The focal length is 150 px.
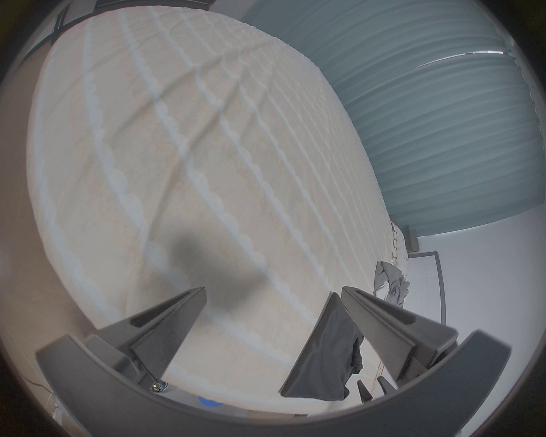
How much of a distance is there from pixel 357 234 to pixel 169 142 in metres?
0.495

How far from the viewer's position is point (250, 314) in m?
0.152

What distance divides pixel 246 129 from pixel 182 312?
22.8cm

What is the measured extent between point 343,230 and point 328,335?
0.240 m

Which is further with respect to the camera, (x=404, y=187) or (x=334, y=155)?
(x=404, y=187)

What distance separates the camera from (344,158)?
0.482 m

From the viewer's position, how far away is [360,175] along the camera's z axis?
0.618 meters

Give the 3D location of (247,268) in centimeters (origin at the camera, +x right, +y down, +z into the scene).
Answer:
(-2.8, 5.8, 16.3)

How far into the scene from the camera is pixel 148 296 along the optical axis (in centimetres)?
9.3

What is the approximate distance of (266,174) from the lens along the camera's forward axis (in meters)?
0.208

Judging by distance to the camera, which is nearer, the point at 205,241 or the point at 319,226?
the point at 205,241

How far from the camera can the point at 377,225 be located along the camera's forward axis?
68.7cm

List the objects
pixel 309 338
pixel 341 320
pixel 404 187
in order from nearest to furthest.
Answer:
pixel 309 338 < pixel 341 320 < pixel 404 187

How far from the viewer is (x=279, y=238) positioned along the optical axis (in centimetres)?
20.3

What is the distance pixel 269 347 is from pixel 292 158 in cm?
30.1

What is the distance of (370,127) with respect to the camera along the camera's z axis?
106.1cm

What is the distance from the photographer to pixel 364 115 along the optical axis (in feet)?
3.390

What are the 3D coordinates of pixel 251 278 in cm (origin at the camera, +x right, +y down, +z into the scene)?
(-2.4, 6.9, 16.3)

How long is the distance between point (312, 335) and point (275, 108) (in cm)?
43.4

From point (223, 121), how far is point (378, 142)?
4.988ft

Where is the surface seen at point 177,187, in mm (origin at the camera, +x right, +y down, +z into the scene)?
(-93, -30, 128)

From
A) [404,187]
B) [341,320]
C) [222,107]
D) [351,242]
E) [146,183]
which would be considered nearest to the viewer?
[146,183]

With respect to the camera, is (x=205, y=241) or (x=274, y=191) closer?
(x=205, y=241)
